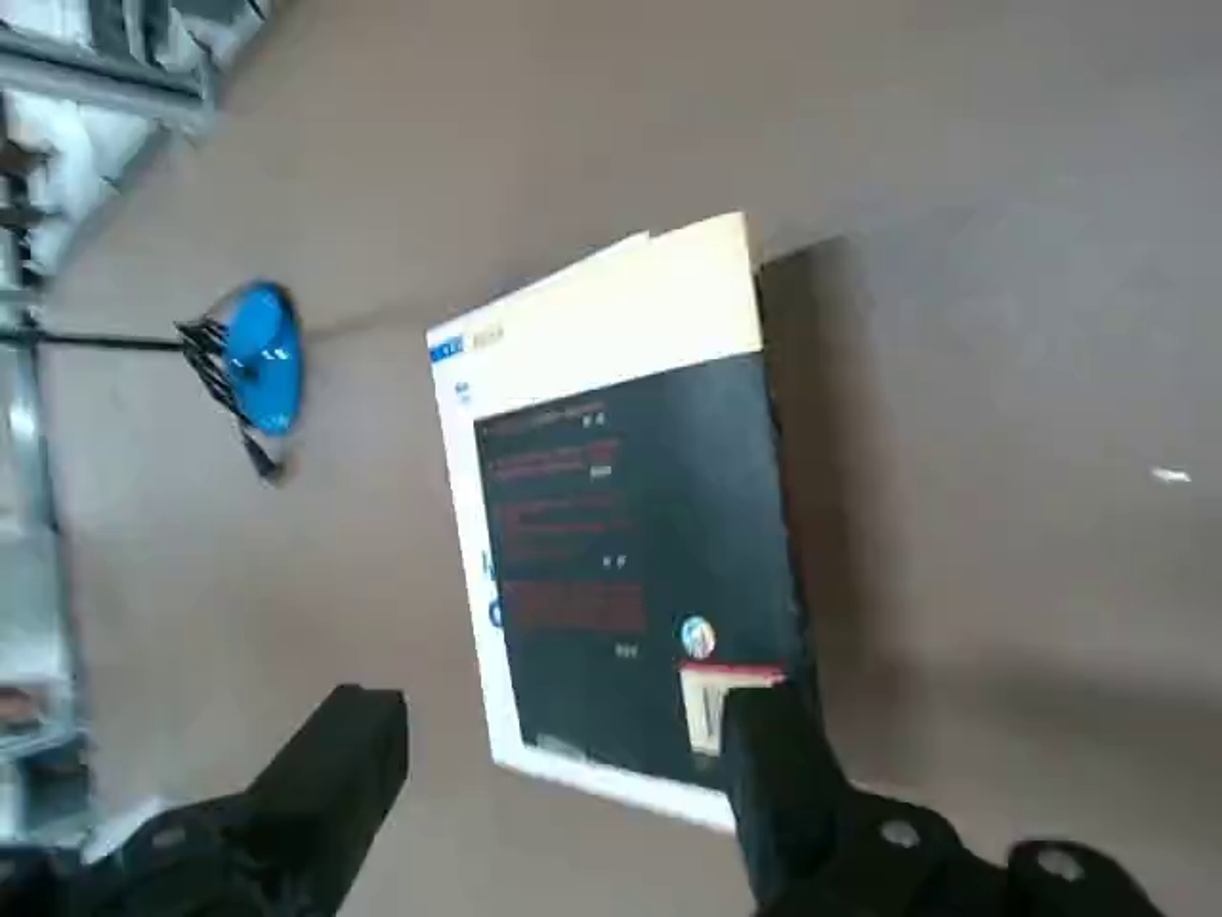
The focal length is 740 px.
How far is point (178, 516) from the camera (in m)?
0.960
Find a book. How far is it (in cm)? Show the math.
Location: (604, 411)
Edge pixels: (583, 260), (662, 813)
Size in the image = sqrt((662 - 583)^2 + (813 - 260)^2) = 559 px
Physical size: about 23.2 cm
Depth = focal length * physical size / size in the image = 740 * 23.2 / 559 = 30.7 cm
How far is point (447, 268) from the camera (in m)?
0.472
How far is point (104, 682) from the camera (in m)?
1.446
